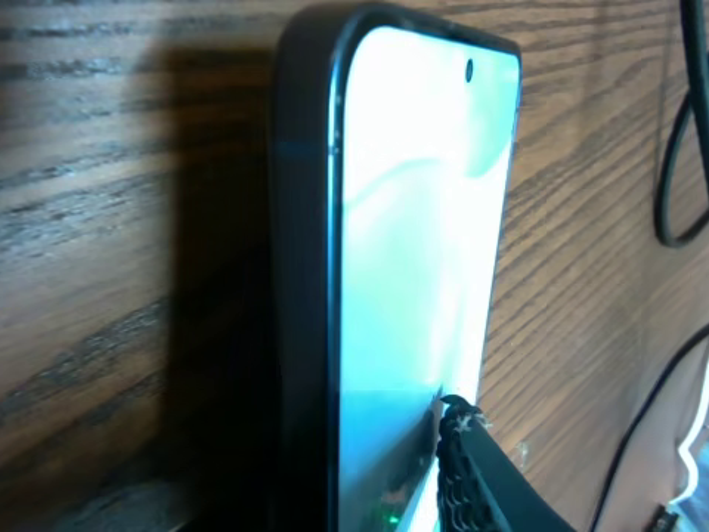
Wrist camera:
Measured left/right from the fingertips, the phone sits 0.6cm right.
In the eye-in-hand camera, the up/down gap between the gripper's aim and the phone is 6.6cm up.
